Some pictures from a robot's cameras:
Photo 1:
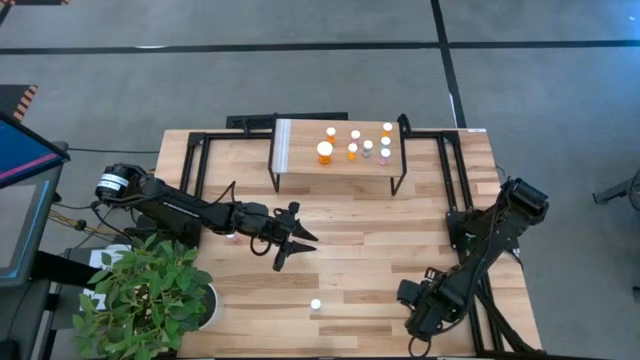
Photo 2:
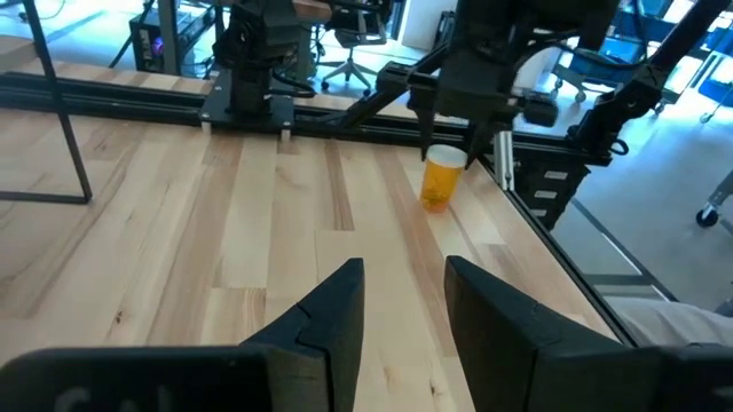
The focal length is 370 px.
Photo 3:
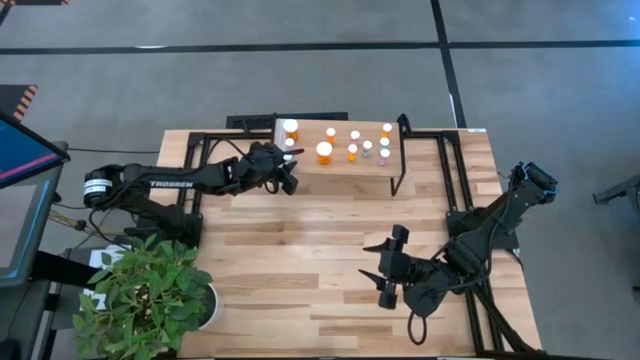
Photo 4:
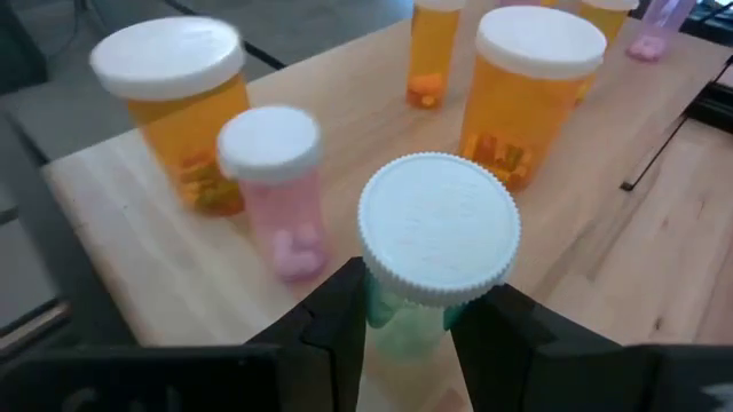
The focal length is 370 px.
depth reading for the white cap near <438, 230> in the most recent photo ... 7.2 cm.
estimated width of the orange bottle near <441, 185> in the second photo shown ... 4.0 cm.
